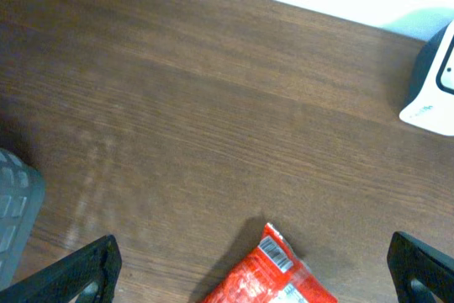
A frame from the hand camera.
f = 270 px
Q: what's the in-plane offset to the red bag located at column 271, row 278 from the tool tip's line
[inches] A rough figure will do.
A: 1 inch to the right, 7 inches down
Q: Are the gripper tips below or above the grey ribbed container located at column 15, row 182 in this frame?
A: below
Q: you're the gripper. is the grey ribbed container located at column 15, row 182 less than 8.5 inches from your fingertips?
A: no
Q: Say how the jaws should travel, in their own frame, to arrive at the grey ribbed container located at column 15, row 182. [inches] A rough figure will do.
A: 10 inches left / 3 inches down / 7 inches forward
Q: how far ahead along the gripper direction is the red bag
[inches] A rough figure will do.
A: about 5 inches
